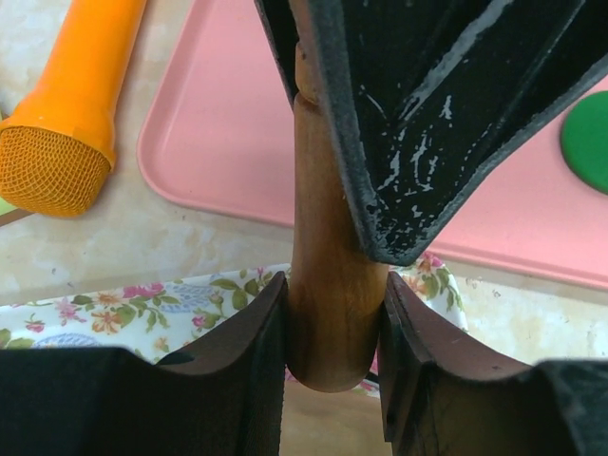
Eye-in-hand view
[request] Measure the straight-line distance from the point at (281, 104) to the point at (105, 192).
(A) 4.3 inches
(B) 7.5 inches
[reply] A
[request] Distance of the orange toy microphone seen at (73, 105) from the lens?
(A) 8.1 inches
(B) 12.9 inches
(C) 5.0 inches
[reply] A
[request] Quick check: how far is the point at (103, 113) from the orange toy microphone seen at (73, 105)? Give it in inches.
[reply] 0.6 inches.
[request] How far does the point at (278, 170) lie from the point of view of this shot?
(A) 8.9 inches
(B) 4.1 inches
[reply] A
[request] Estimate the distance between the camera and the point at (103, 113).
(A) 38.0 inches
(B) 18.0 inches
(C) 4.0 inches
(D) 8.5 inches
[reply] D
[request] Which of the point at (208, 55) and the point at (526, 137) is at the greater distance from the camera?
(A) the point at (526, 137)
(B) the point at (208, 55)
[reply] B
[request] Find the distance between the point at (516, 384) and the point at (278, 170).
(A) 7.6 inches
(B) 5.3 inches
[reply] A
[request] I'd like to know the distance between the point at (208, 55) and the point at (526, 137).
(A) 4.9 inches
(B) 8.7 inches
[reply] B
